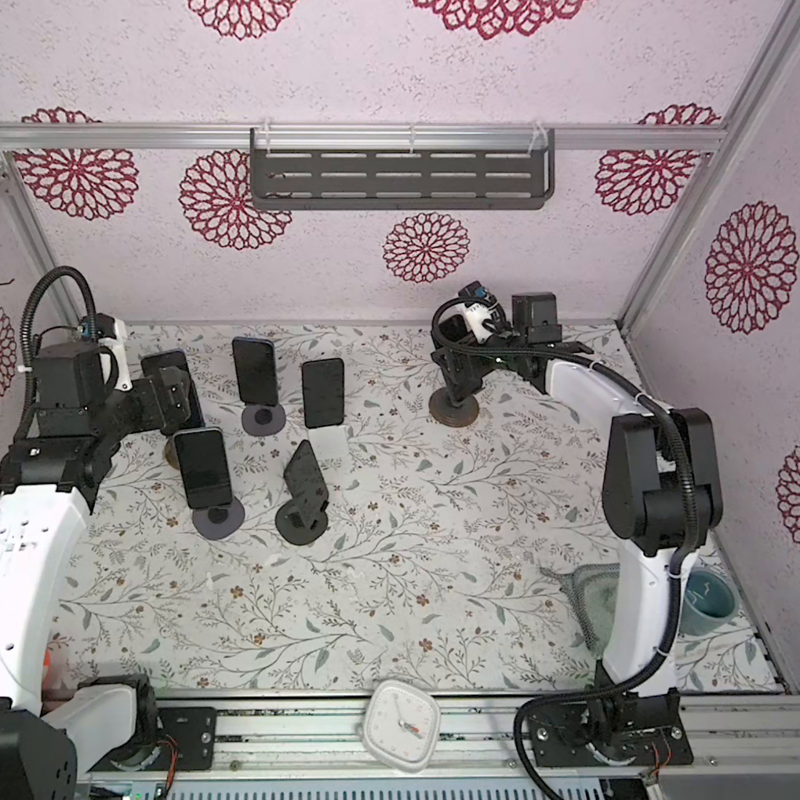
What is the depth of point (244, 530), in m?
0.948
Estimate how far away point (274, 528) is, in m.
0.950
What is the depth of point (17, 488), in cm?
50.5
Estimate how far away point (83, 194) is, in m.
1.047
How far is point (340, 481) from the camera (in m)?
1.012
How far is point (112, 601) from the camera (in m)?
0.873
